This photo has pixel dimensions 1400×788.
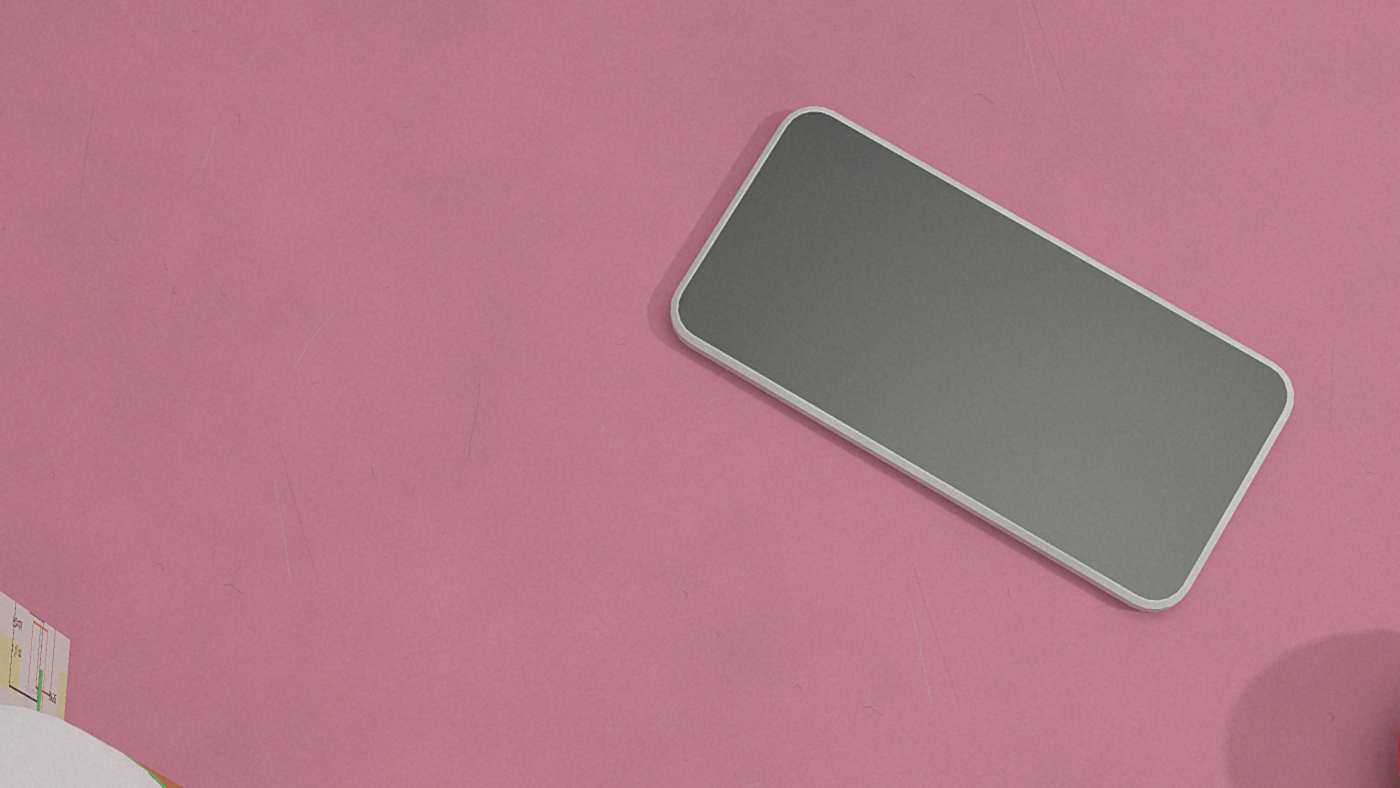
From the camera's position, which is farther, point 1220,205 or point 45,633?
point 1220,205

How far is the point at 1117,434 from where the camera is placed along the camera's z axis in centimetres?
76.0

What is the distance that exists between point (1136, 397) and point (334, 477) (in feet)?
0.690

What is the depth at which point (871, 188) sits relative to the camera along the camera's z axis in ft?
2.545

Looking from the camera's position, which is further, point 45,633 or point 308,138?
point 308,138

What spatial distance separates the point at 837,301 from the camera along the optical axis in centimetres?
76.9

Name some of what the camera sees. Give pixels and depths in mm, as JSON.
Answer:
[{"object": "phone", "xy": [983, 358], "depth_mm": 765}]

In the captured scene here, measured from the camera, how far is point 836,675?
2.474ft

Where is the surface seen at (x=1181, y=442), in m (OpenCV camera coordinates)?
(0.125, 0.013, 0.759)

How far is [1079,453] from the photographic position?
2.490ft

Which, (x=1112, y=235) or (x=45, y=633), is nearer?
(x=45, y=633)

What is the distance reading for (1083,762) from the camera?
74.9 centimetres

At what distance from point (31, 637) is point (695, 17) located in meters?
0.243

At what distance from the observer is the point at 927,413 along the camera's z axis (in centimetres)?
76.1

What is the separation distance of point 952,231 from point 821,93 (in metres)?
0.054

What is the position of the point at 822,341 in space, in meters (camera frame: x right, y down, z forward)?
(0.032, -0.014, 0.766)

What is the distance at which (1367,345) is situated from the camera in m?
0.774

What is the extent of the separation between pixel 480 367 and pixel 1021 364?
14.2 centimetres
